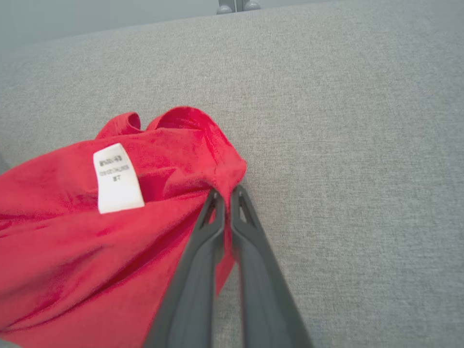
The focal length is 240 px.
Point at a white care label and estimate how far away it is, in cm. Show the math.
Pixel: (117, 179)
Opposite edges: (97, 180), (135, 174)
Size in the image = √((135 − 97)² + (180 − 174)²) = 38 px
Real size ≈ 2.4 cm
Distance = focal length × real size / size in the image = 240 × 2.4 / 38 = 15.2 cm
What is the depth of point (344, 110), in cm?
20.0
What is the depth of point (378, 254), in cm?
14.9
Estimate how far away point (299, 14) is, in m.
0.29
